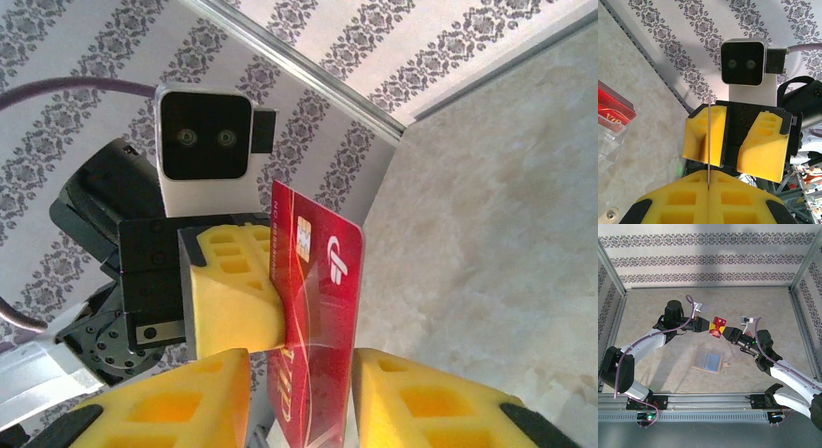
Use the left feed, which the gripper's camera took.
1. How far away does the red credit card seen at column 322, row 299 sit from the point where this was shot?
92 millimeters.
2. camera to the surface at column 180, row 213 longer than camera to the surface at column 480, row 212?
No.
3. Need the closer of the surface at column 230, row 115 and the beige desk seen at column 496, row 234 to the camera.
The surface at column 230, row 115.
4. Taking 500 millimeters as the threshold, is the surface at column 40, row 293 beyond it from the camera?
Yes.
